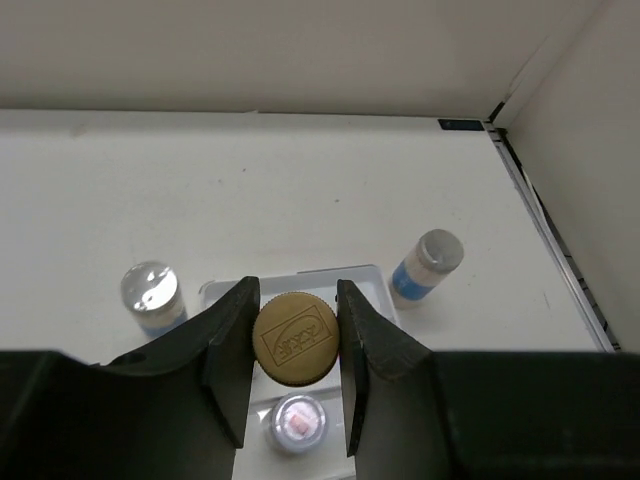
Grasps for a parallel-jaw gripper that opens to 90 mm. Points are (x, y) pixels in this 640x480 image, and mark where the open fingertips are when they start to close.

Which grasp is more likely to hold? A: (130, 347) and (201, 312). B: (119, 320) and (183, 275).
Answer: B

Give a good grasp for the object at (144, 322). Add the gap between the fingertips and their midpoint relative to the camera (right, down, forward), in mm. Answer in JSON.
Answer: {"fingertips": [[116, 311], [187, 282]], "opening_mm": 80, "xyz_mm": [-178, 59, 438]}

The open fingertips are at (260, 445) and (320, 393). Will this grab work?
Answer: Yes

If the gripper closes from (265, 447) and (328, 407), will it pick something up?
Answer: Yes

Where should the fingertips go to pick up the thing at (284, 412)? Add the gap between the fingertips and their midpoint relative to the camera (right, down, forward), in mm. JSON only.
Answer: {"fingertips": [[277, 391], [317, 457]], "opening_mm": 83, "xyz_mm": [-18, 204, 442]}

